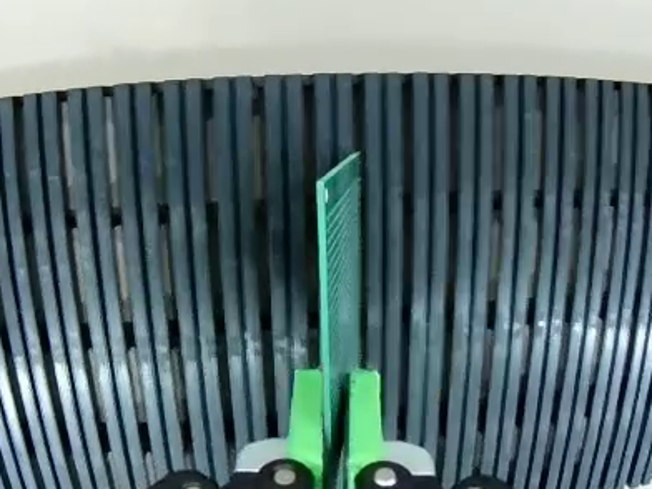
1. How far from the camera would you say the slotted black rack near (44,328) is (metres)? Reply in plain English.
The camera is 0.193m from the slotted black rack near (44,328).
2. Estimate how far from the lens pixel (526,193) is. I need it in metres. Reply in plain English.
0.196m, roughly.
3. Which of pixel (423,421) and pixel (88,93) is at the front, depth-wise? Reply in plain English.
I'd say pixel (88,93).
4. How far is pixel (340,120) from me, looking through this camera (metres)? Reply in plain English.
Approximately 0.184m.
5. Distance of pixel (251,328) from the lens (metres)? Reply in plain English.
About 0.197m from the camera.
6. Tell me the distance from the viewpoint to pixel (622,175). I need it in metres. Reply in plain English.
The depth is 0.199m.
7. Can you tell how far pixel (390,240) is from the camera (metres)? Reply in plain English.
About 0.195m.
